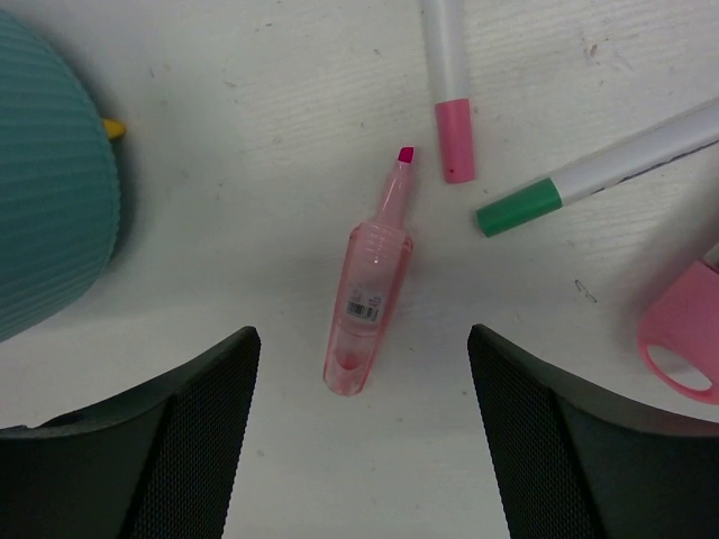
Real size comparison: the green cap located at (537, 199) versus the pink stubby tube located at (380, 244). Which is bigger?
pink stubby tube
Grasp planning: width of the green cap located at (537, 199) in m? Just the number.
0.011
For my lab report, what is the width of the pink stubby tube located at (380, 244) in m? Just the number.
0.026
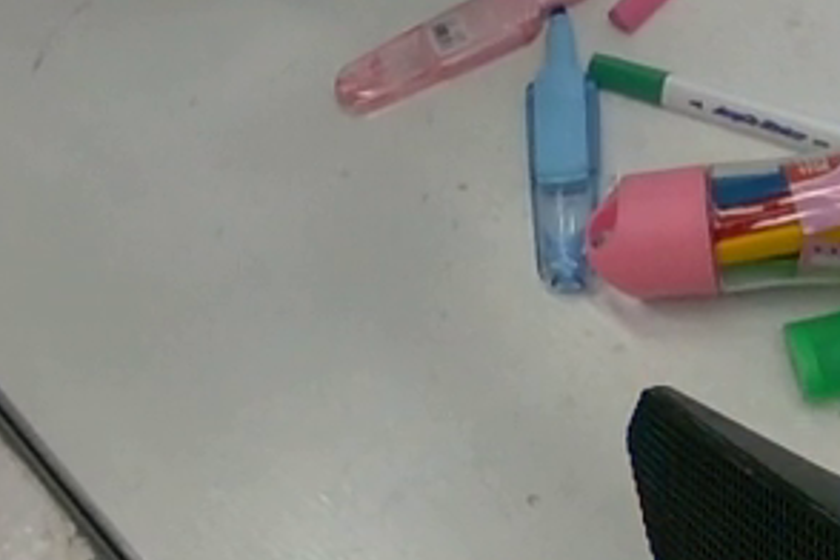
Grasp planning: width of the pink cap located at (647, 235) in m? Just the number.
0.037
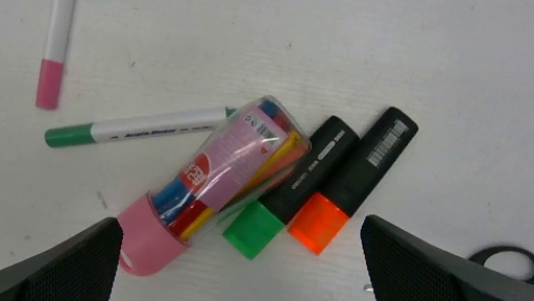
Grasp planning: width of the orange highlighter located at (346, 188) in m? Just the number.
0.025
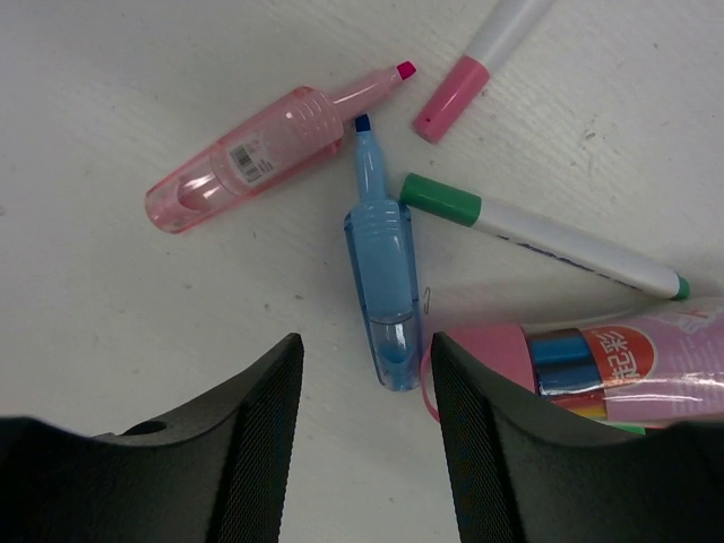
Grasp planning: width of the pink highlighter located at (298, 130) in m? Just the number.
0.025
